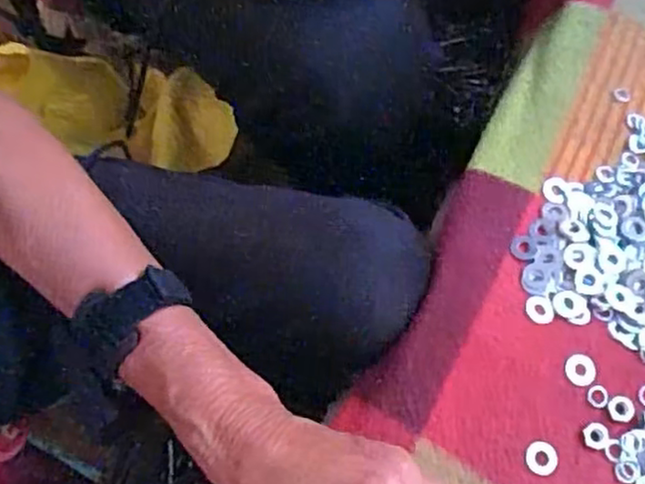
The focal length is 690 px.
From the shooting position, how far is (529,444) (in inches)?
14.96

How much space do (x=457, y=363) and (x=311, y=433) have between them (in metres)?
0.12

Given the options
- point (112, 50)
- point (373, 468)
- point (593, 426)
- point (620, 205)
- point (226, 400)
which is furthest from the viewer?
point (112, 50)

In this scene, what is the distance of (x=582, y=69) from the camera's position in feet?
1.60

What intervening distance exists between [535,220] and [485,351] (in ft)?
0.31

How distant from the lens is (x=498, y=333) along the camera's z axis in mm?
404

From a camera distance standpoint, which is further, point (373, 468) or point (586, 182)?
point (586, 182)

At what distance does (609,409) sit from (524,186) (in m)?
0.15

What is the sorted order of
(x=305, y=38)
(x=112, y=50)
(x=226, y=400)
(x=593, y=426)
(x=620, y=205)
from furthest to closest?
(x=112, y=50), (x=305, y=38), (x=620, y=205), (x=593, y=426), (x=226, y=400)

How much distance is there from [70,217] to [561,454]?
0.29 m

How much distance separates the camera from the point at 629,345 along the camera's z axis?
1.333 feet

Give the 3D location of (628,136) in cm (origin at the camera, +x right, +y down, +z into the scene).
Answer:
(20.7, -7.1, 46.5)

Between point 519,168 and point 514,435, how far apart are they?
17.3 cm

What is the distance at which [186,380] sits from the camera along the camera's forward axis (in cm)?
32.1

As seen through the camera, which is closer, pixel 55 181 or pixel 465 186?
pixel 55 181

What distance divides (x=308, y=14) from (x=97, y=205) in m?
0.37

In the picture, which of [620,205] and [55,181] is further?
[620,205]

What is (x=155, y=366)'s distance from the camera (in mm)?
327

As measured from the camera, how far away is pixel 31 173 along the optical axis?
13.69 inches

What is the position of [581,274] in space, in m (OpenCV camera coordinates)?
(0.158, 0.020, 0.419)

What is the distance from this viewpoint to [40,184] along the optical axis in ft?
1.14

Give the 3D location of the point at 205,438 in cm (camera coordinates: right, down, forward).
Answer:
(-5.3, 8.8, 31.0)

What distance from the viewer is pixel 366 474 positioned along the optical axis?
0.28 metres
